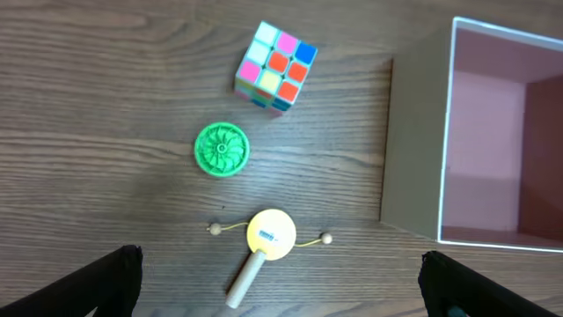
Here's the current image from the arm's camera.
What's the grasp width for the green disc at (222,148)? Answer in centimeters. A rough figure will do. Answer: It measures about 5 cm.
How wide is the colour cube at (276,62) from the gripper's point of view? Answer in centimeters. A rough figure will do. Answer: It's about 5 cm across.
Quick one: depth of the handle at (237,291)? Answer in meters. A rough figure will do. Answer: 0.27 m or so.
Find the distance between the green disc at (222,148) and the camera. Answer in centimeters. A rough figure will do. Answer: About 27 cm from the camera.
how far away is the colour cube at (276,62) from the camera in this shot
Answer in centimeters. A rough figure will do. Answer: It's roughly 25 cm from the lens.
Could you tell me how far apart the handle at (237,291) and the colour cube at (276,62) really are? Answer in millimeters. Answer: It's about 214 mm.
